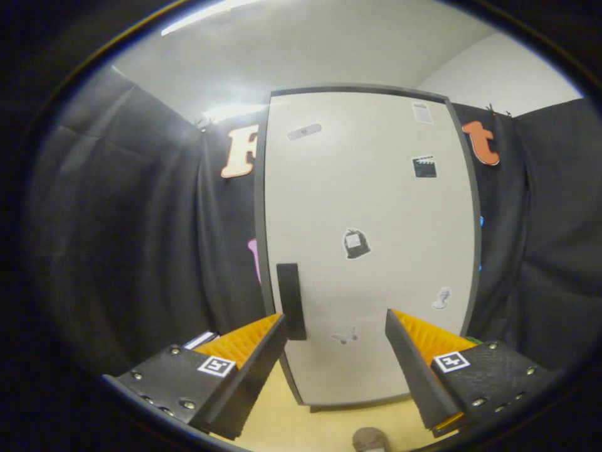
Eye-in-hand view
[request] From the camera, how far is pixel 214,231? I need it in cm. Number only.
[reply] 93.7
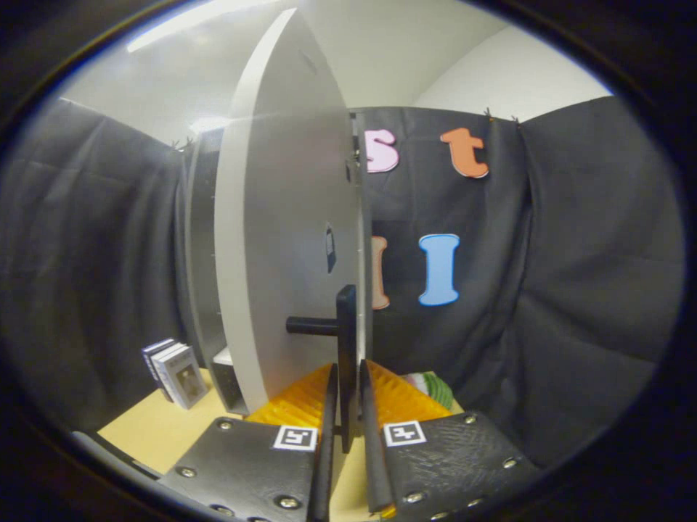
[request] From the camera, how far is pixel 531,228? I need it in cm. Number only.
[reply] 74.9
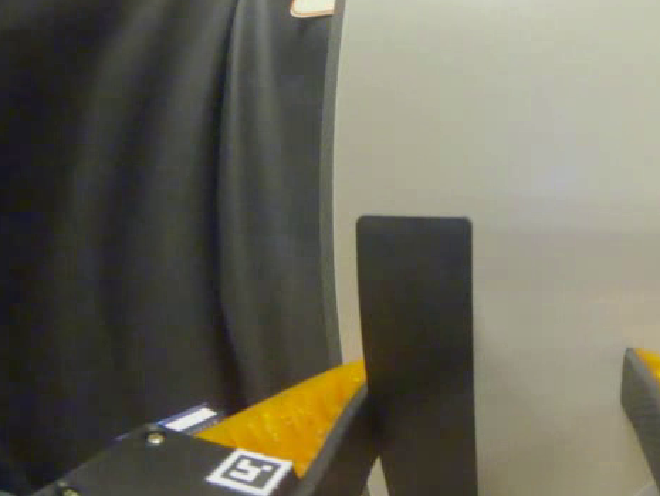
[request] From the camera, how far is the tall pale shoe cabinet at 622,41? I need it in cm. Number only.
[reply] 11.5
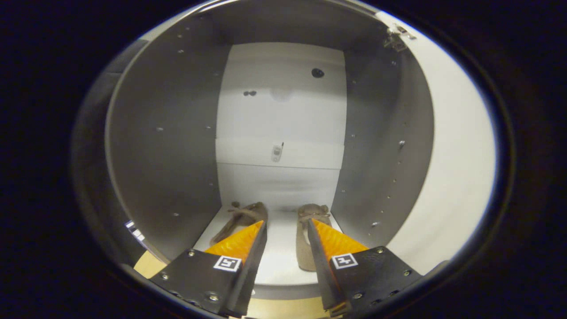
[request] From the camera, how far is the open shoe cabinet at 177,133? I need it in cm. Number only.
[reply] 18.7
